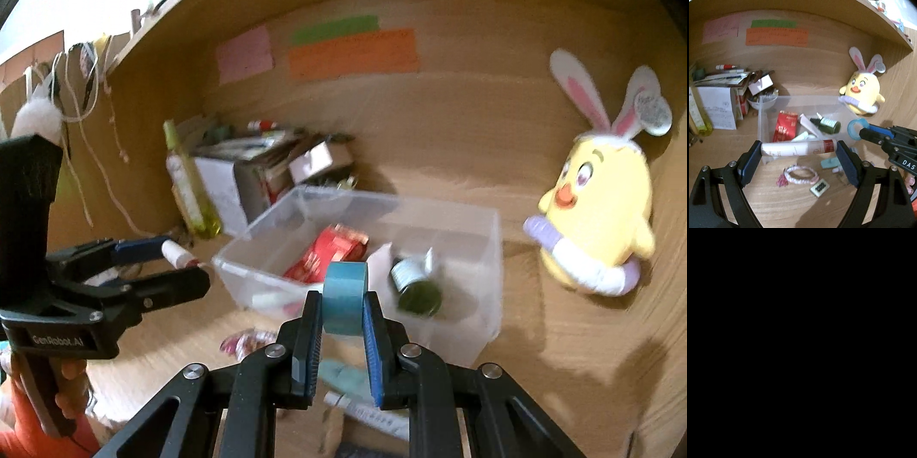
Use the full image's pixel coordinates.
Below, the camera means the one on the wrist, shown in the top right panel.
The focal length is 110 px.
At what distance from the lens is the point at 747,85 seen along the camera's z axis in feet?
0.951

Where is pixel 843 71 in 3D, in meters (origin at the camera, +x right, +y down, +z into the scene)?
(0.176, -0.184, 0.425)

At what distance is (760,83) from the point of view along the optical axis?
0.296 m

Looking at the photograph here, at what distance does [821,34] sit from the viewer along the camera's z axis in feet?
0.998

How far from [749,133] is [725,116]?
0.281 feet

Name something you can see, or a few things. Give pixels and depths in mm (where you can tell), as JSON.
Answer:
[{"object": "teal tube", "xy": [829, 162], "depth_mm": 227}, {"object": "red cap", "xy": [828, 145], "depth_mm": 110}, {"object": "red packet", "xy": [785, 129], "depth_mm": 282}, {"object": "clear plastic bin", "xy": [762, 114]}, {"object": "yellow bunny plush", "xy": [861, 98], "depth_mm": 354}, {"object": "small patterned tile", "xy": [820, 187], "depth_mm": 173}]

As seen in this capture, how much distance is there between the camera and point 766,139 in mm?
259

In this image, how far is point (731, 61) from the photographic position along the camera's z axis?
0.278m

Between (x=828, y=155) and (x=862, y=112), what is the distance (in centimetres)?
23.7

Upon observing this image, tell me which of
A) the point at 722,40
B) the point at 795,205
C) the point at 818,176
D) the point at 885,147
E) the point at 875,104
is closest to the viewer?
the point at 885,147

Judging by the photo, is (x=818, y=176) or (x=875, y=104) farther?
(x=875, y=104)

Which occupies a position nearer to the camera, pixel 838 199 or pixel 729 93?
pixel 838 199

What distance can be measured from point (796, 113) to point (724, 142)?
0.227 meters

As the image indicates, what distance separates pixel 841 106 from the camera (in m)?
0.347

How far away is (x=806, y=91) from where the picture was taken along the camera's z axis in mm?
444

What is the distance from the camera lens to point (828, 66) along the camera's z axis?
15.56 inches

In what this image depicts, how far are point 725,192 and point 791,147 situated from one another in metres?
0.195

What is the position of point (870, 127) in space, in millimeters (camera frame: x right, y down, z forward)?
(117, 23, 159)
